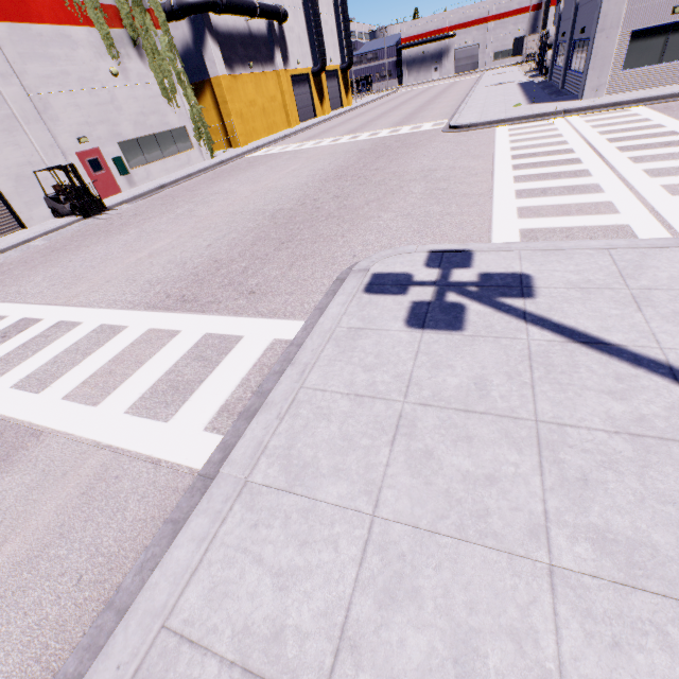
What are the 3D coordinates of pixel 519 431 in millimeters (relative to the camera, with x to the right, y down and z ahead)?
(1663, 848, 3139)

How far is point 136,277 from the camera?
8.95 m

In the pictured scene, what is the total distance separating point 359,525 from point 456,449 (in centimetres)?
110

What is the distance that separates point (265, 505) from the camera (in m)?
3.02

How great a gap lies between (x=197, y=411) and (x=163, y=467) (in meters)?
0.81

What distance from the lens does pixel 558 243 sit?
5793mm

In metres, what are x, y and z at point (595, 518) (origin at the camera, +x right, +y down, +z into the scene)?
(1.87, 1.30, 2.47)

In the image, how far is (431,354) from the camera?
4.17 m

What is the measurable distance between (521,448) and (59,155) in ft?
75.9

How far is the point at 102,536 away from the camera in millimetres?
3342

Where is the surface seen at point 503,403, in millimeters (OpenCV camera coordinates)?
(1648, 645, 3414)

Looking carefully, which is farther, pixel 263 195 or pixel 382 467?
pixel 263 195

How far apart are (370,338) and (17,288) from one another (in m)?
11.4

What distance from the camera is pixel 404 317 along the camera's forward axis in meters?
4.89

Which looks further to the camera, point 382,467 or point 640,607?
point 382,467

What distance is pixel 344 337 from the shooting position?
477cm

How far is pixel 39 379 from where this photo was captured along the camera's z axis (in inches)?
229

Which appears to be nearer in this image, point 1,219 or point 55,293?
point 55,293

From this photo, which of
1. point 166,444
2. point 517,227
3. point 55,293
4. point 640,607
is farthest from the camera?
point 55,293

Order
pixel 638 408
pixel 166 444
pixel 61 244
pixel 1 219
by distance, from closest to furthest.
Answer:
pixel 638 408, pixel 166 444, pixel 61 244, pixel 1 219

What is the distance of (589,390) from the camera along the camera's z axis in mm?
3354

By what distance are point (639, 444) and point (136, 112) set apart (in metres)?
27.3

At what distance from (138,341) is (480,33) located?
97.7 m
